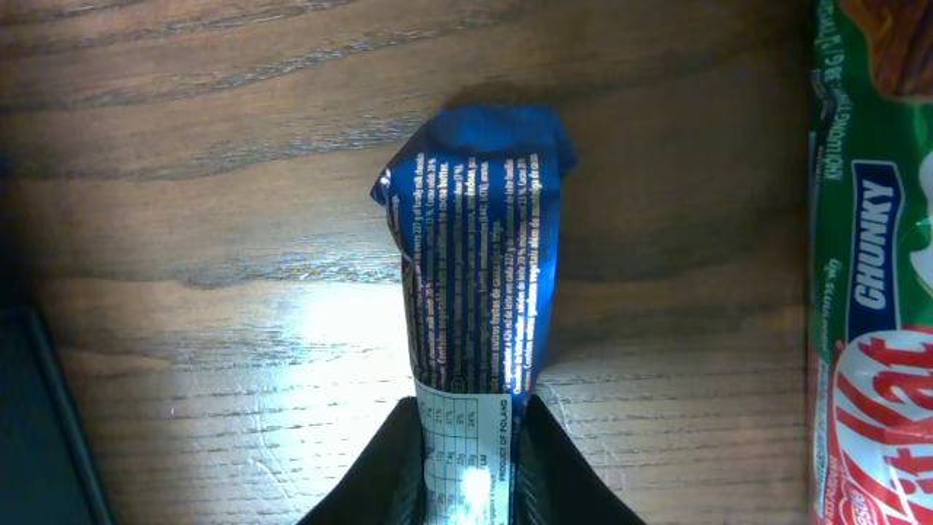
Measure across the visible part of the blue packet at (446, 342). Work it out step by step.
Real size ≈ 6.3 cm
Endpoints: (425, 479), (485, 106)
Size in the image = √((485 − 425)² + (479 − 106)²) = 378 px
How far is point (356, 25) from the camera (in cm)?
9.3
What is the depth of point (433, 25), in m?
0.09
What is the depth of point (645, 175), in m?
0.09
